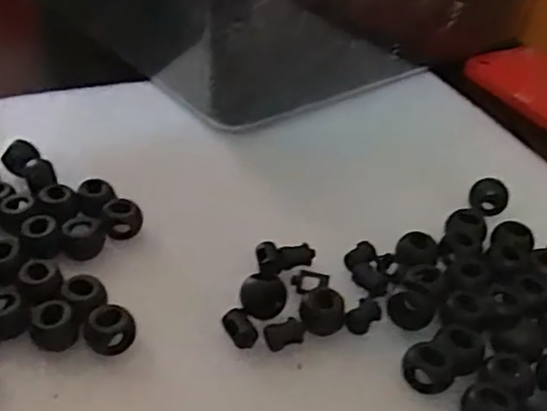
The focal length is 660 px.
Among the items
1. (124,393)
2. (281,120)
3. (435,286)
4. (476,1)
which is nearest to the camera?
(124,393)

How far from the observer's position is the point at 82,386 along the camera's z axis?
0.218 metres

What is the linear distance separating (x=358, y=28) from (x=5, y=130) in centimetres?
21.6

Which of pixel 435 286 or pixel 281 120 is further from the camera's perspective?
pixel 281 120

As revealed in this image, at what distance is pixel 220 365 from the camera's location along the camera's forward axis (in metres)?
0.232

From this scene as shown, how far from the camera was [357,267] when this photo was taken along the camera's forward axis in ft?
0.871

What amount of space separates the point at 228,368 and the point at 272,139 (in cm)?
16.2

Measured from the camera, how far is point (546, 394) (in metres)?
0.215

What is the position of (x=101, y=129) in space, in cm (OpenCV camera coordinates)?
(-9.2, -4.1, 34.8)

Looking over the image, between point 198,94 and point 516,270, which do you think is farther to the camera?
point 198,94

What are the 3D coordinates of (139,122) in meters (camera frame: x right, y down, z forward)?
(-0.072, -0.044, 0.352)

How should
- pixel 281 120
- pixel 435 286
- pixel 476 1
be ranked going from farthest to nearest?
pixel 476 1, pixel 281 120, pixel 435 286

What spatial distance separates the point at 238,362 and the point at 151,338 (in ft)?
0.110

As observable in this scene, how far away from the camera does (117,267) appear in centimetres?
26.2

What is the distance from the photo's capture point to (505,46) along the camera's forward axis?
46.3 cm

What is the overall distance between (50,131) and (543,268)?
0.247 meters

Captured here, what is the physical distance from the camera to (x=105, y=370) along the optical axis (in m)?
0.225

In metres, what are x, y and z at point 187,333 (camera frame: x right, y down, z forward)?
(-0.032, 0.048, 0.241)

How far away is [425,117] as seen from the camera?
400 millimetres

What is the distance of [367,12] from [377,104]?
0.056m

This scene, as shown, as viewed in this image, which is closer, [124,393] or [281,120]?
[124,393]

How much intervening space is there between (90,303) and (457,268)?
0.469ft

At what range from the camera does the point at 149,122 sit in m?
0.351
